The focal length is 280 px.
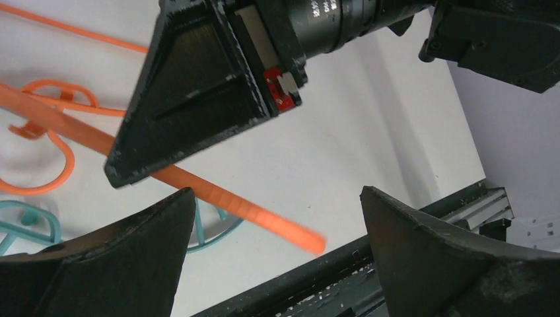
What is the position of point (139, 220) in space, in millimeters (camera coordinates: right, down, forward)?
(-50, 21, 99)

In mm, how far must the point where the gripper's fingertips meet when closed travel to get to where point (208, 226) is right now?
207

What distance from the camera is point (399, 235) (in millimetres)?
104

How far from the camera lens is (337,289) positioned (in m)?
0.394

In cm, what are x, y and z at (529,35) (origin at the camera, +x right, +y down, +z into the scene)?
(11.1, -5.6, 12.6)

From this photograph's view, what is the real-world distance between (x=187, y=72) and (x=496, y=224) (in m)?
0.486

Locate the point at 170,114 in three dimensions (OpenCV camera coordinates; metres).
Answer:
(-0.052, -0.021, 0.132)

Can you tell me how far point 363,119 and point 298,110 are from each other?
0.139 metres

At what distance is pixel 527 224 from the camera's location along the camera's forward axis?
1.272 ft

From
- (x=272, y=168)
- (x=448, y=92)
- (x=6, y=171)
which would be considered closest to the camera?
(x=6, y=171)

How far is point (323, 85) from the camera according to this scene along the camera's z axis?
47.1cm

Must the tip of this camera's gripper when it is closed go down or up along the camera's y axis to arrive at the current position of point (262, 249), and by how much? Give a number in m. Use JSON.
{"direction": "down", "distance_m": 0.096}

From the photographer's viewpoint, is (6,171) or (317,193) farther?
(317,193)

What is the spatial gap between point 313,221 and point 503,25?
1.040ft

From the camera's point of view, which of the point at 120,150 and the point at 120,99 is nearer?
the point at 120,150

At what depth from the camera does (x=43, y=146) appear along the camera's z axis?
0.886ft

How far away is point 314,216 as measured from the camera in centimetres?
40.5

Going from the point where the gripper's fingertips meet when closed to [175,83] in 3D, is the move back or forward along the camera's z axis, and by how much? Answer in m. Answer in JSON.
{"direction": "back", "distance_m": 0.020}

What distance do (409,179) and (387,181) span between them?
63mm

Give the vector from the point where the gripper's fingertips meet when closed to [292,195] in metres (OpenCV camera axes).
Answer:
(0.017, 0.032, 0.246)

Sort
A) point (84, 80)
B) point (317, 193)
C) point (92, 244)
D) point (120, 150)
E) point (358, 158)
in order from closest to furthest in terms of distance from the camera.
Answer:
1. point (92, 244)
2. point (120, 150)
3. point (84, 80)
4. point (317, 193)
5. point (358, 158)

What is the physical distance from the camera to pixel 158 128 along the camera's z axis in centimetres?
13.2

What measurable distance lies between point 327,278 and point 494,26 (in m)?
0.355

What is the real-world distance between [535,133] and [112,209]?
81.2 centimetres

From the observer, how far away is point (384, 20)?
156 millimetres

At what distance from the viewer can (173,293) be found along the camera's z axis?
0.120 meters

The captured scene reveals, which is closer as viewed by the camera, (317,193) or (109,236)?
(109,236)
